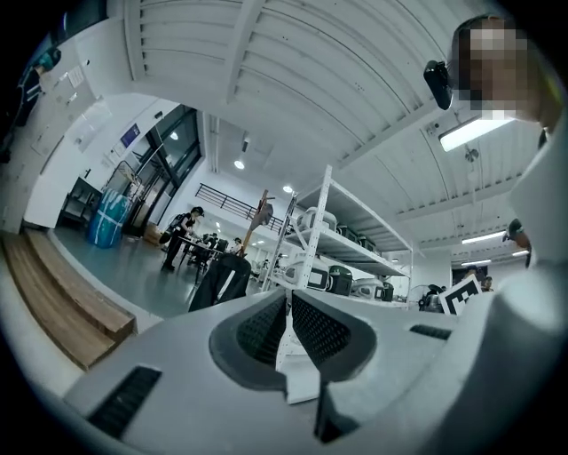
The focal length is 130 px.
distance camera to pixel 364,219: 136 centimetres
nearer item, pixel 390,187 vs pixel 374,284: pixel 374,284
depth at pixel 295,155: 192 centimetres
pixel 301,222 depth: 107 centimetres
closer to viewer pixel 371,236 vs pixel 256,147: pixel 371,236
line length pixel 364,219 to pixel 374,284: 75 centimetres
